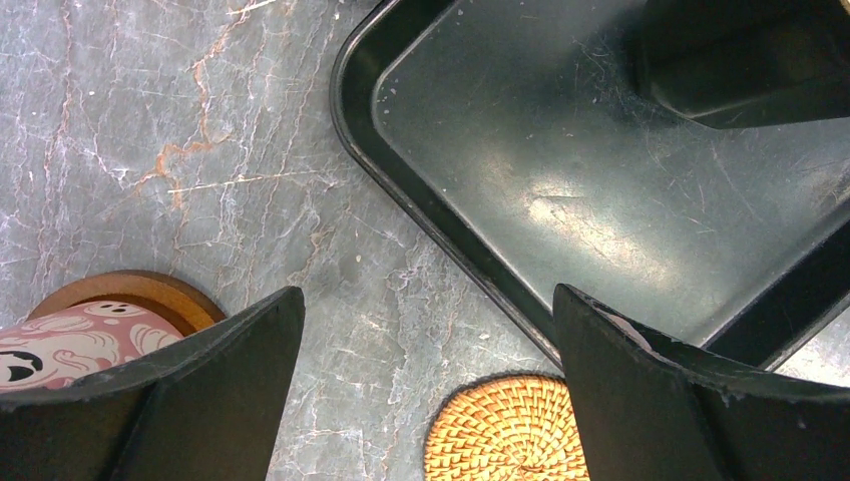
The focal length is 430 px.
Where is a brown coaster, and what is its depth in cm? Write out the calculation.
Pixel: (154, 291)
Edge pixels: (55, 291), (218, 308)
Span in pixels = √((218 - 55)² + (308 - 291)²) = 164 px
Physical span ≈ 7.4 cm
Depth = focal length · physical span / span in pixels = 430 · 7.4 / 164 = 19.4 cm
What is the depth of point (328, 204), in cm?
21.2
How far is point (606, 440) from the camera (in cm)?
10.4
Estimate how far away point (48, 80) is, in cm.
20.3
